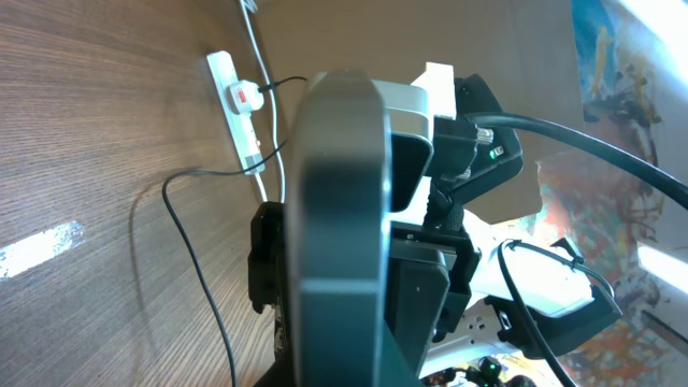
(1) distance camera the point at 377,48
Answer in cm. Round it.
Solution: I'd say 88 cm.
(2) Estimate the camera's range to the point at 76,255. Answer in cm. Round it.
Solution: Roughly 25 cm from the viewpoint.
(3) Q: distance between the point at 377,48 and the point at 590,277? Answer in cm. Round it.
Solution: Around 71 cm.
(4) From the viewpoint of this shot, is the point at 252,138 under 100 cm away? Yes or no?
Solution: Yes.
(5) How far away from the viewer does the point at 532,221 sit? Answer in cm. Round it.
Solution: 241 cm, roughly.
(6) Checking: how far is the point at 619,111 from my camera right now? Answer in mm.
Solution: Somewhere near 2137 mm.
